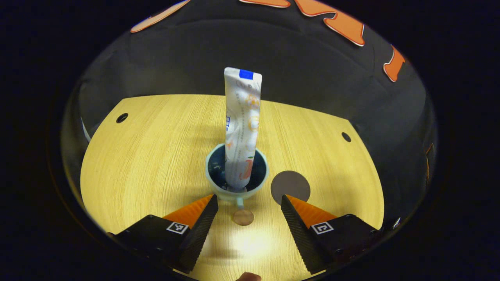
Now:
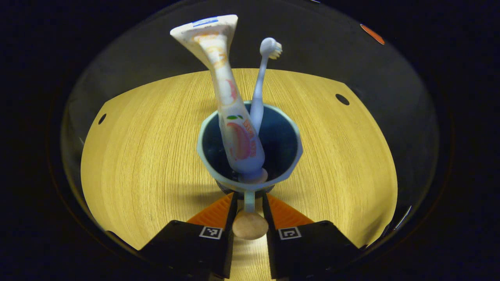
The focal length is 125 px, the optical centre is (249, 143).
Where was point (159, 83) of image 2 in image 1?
hidden
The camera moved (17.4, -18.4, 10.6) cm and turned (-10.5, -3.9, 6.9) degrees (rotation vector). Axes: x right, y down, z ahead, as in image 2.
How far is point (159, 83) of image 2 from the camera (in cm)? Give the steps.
Same point in image 1: hidden, so can't triangulate
Estimated depth ≈ 34.9 cm
